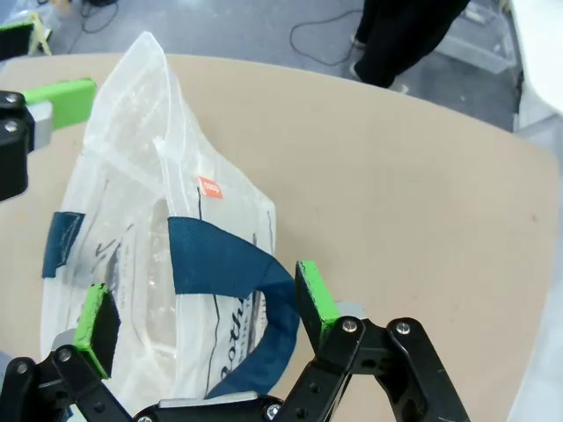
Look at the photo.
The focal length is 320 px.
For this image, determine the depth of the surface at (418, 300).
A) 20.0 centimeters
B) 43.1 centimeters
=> B) 43.1 centimeters
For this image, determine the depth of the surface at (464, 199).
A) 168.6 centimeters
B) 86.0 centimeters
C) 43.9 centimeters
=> C) 43.9 centimeters
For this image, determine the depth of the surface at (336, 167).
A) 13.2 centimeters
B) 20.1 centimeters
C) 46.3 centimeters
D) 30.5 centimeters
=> C) 46.3 centimeters
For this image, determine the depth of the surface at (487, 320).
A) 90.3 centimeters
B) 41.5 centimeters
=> B) 41.5 centimeters
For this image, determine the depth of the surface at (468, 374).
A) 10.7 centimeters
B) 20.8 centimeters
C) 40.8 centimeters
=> C) 40.8 centimeters
